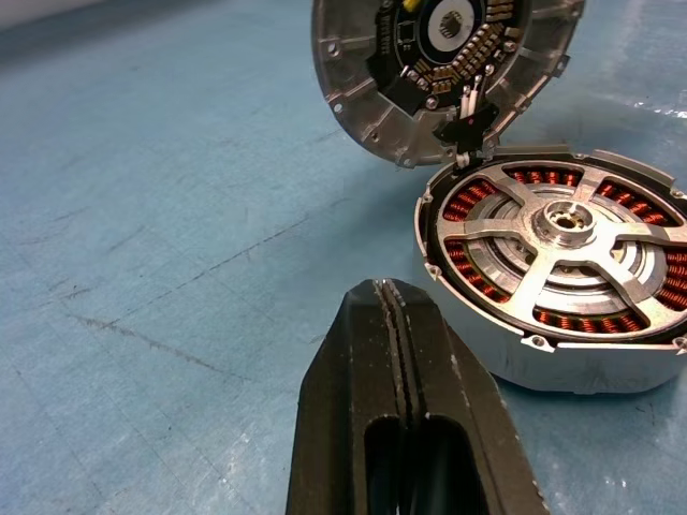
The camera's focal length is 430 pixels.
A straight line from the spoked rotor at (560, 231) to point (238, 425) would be twelve centimetres long.
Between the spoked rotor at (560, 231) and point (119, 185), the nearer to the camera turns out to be the spoked rotor at (560, 231).
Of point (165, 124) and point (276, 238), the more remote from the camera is point (165, 124).
